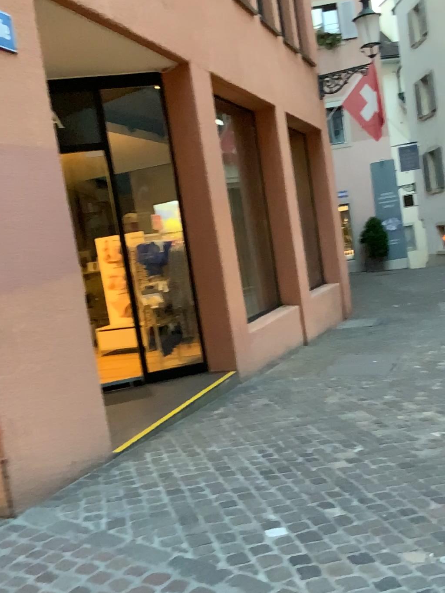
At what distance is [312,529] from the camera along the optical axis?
2.88 m

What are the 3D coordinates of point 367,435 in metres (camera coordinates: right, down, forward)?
(0.91, 0.87, 4.32)

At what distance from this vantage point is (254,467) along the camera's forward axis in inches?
150

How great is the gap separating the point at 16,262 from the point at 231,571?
201 cm

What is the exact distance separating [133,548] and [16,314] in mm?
1433

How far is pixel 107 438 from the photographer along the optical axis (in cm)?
450

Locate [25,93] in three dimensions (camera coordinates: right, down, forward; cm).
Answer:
(-109, -113, 394)

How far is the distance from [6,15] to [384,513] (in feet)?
10.7

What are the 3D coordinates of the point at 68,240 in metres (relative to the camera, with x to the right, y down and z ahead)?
(-0.92, -0.34, 4.22)

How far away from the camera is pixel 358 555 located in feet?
8.53

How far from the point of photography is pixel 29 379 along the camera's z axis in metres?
3.73

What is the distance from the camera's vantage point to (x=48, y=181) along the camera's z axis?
410 centimetres

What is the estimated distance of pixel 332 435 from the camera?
438 cm

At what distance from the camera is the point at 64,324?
4.06 meters

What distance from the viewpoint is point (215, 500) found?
132 inches
